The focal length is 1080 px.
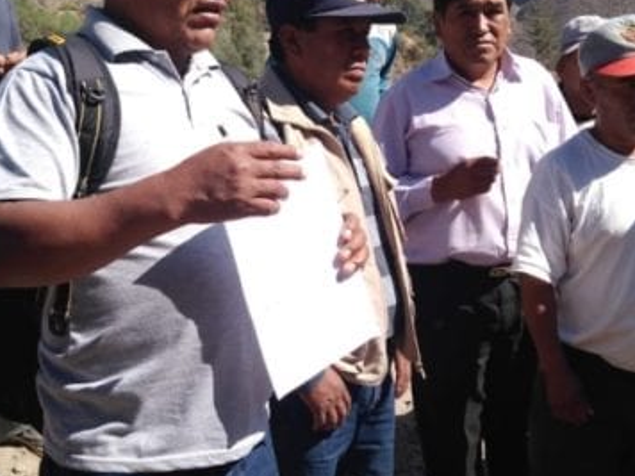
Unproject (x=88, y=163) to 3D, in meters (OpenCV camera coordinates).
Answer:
(-0.40, -0.13, 1.86)

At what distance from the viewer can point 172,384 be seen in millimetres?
1927

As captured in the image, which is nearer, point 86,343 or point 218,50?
point 86,343

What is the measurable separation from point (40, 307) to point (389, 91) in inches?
79.4

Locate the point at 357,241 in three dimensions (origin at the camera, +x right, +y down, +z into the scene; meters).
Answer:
(0.09, 0.01, 2.34)

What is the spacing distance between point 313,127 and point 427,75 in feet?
3.72

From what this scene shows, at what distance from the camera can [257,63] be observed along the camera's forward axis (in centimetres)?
1788

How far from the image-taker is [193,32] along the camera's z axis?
2.02 meters

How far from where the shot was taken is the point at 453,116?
3.60 m

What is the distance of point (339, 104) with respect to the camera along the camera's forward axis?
2.96 metres

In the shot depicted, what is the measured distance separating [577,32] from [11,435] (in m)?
2.84

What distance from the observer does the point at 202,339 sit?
194 centimetres

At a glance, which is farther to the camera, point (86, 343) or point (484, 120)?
point (484, 120)

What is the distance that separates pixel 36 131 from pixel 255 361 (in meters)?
0.58

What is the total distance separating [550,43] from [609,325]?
5051 centimetres

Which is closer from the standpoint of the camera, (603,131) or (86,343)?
(86,343)

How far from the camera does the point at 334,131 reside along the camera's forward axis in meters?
2.91

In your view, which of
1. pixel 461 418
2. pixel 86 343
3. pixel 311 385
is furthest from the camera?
pixel 461 418

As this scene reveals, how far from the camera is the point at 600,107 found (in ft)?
10.2

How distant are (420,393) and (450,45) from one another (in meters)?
1.19

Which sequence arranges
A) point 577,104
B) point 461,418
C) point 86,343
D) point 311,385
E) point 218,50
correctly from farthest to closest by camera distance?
1. point 218,50
2. point 577,104
3. point 461,418
4. point 311,385
5. point 86,343

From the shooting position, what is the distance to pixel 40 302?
1990 millimetres

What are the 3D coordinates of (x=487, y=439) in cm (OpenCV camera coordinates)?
(61, 72, 389)
